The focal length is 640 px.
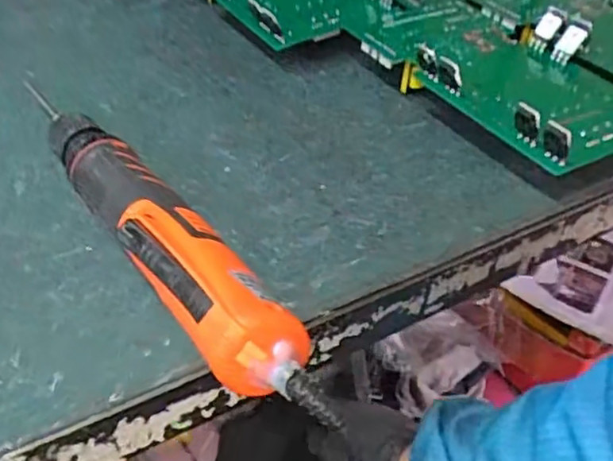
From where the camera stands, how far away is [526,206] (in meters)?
0.401

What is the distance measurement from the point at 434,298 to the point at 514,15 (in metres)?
0.338

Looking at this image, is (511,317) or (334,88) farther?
(511,317)

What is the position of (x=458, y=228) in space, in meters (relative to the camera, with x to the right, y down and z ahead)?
(0.091, -0.001, 0.382)

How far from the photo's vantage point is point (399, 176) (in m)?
0.425

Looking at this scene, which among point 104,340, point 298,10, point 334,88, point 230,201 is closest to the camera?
point 104,340

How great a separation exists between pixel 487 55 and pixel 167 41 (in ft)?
0.939

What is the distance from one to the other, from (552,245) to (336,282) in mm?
153

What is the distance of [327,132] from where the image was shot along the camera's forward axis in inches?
18.42

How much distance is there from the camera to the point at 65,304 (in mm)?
327

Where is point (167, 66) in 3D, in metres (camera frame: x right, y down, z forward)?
(-0.119, -0.140, 0.547)

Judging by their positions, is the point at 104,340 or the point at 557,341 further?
the point at 557,341

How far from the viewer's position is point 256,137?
45.9cm

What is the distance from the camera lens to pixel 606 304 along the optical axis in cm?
69.3

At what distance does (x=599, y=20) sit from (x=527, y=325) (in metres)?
0.331

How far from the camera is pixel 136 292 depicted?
333 mm

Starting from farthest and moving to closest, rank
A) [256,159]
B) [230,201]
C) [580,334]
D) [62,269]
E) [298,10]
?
[580,334] > [298,10] > [256,159] > [230,201] > [62,269]

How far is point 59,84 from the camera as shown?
507 millimetres

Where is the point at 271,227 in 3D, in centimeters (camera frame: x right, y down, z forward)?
(-2.1, -0.2, 38.1)

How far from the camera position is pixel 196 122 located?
477 millimetres

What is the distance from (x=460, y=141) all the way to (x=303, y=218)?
14.8cm

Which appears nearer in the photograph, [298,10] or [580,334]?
[298,10]

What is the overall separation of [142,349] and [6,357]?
6.3 centimetres
